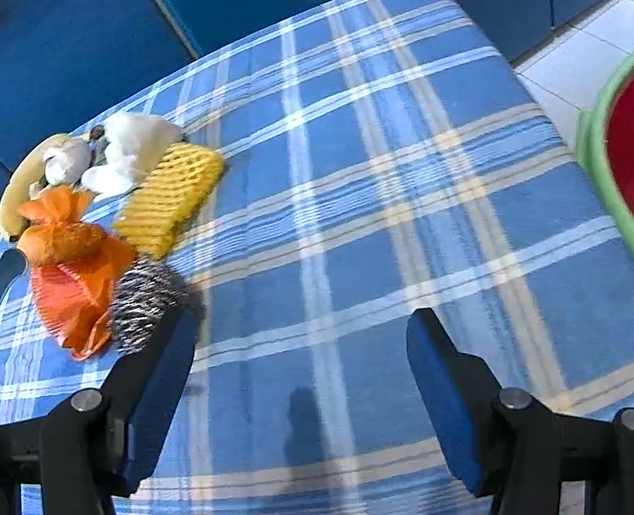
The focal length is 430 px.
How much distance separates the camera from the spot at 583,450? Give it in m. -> 0.068m
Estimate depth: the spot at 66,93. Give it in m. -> 0.558m
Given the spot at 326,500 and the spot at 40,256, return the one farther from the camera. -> The spot at 40,256
